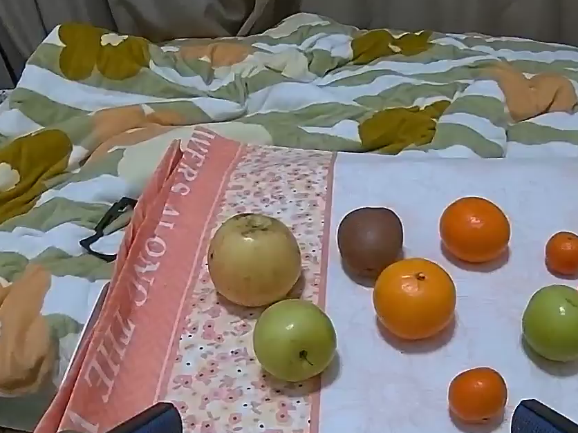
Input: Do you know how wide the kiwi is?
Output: 51 mm
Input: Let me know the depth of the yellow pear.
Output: 366 mm
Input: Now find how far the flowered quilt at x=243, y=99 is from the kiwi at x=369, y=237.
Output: 781 mm
